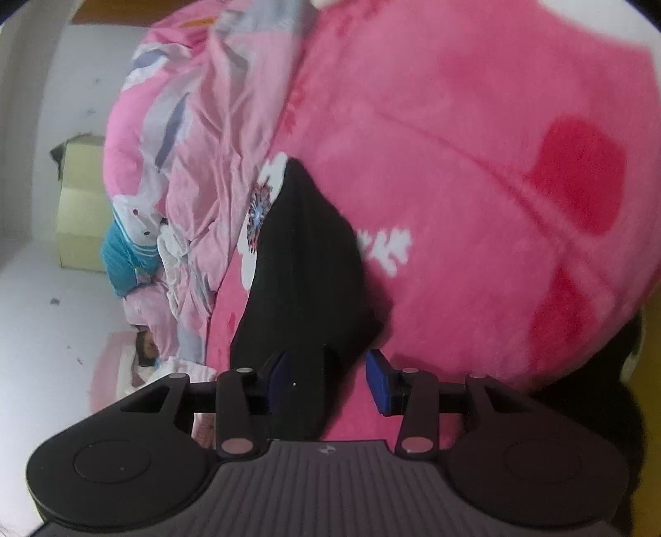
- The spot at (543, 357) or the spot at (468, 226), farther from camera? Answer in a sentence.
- Comparing the spot at (543, 357) with the spot at (468, 226), the object at greater depth is the spot at (468, 226).
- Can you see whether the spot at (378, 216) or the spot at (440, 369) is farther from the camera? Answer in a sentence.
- Of the spot at (378, 216) and the spot at (440, 369), the camera is farther from the spot at (378, 216).
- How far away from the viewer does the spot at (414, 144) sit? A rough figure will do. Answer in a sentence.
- From the viewpoint of this photo, the spot at (414, 144) is 7 inches away.
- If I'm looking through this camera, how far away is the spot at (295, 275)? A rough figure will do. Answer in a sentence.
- From where the picture was taken, the spot at (295, 275) is about 12 inches away.
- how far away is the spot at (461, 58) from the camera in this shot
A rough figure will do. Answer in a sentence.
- The z-distance from the camera to the spot at (461, 58) is 6 inches.
